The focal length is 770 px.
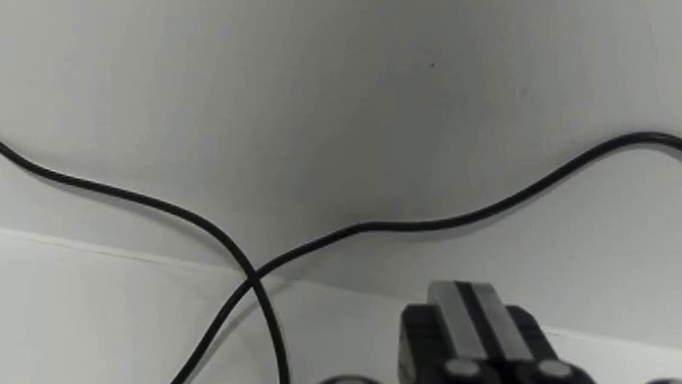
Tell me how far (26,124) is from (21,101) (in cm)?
2.0

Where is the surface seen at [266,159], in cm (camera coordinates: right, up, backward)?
(-5.4, 2.3, -56.0)

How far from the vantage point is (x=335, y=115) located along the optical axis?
52.9 cm

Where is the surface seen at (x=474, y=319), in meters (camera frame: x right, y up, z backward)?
(0.026, -0.025, -0.148)

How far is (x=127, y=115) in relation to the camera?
0.570 metres

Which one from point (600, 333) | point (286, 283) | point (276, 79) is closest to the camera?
point (276, 79)

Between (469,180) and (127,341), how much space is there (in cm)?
27.1

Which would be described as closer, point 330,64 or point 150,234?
point 330,64

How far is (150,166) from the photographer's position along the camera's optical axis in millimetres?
589

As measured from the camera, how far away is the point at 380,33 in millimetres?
493

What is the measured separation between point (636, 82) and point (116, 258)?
1.369ft

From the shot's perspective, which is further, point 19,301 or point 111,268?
point 111,268

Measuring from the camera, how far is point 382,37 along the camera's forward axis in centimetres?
49.5

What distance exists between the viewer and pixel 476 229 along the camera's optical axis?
54.8 cm

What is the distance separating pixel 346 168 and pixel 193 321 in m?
0.165

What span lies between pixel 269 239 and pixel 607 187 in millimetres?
247

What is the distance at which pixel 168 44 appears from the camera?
53.3 cm

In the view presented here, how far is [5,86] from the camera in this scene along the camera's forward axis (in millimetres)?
585

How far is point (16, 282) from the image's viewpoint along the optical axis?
1.997 ft

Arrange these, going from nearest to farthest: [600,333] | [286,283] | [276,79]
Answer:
[276,79] < [600,333] < [286,283]

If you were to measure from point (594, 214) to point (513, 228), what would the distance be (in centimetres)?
5.4

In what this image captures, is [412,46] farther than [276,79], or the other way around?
[276,79]

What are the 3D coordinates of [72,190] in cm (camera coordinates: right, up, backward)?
(-21.9, 0.1, -62.2)
